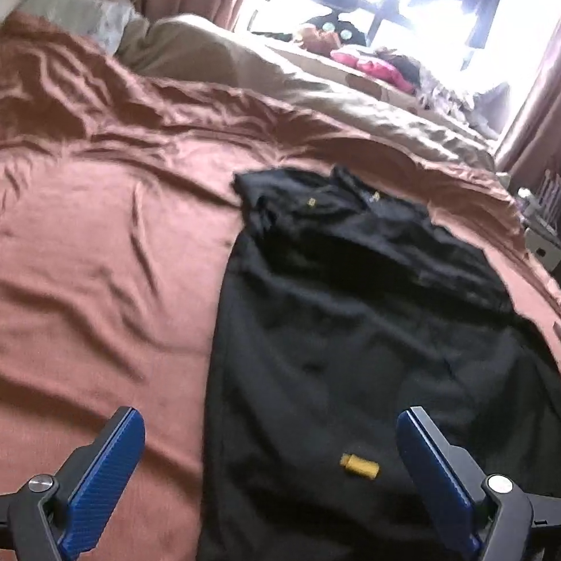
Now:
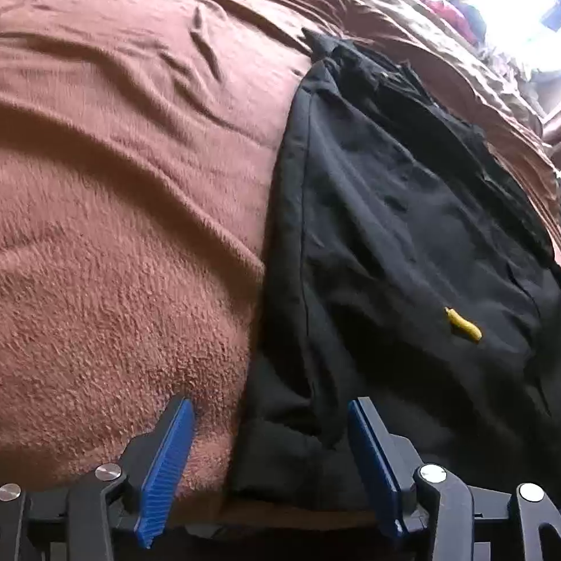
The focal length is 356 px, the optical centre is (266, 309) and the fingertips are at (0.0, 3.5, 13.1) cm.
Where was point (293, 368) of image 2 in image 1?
[217, 535]
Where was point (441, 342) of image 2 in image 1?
[333, 492]
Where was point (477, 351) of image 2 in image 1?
[372, 486]
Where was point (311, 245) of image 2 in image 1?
[227, 453]
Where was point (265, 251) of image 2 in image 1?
[203, 453]
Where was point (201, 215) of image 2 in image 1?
[156, 446]
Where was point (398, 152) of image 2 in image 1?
[317, 310]
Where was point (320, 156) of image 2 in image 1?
[238, 359]
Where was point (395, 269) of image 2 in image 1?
[292, 451]
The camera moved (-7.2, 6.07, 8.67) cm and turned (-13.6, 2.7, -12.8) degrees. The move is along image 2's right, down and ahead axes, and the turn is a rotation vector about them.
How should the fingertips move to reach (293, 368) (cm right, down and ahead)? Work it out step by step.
Same point in image 1: (217, 535)
Lens distortion: too large to triangulate
Depth by eye ≈ 12.7 cm
Right of the camera = (x - centre x) · depth / focal length = (293 - 266) · 12.7 / 356 = 1.0 cm
Down from the camera = (y - centre y) · depth / focal length = (368 - 309) · 12.7 / 356 = 2.1 cm
From the fingertips = (right, down, depth) - fingertips = (1.0, 2.1, 12.7) - (0.0, 3.5, 13.1) = (1.0, -1.4, -0.4) cm
Between the fingers? maybe
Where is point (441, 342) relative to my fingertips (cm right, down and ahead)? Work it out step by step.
Same point in image 1: (333, 492)
Lens distortion: too large to triangulate
Depth by eye ≈ 15.8 cm
Right of the camera ≈ 8.5 cm
Down from the camera ≈ 1.6 cm
From the fingertips = (right, down, depth) - fingertips = (8.5, 1.6, 15.8) - (0.0, 3.5, 13.1) = (8.5, -1.9, 2.7) cm
Between the fingers? no
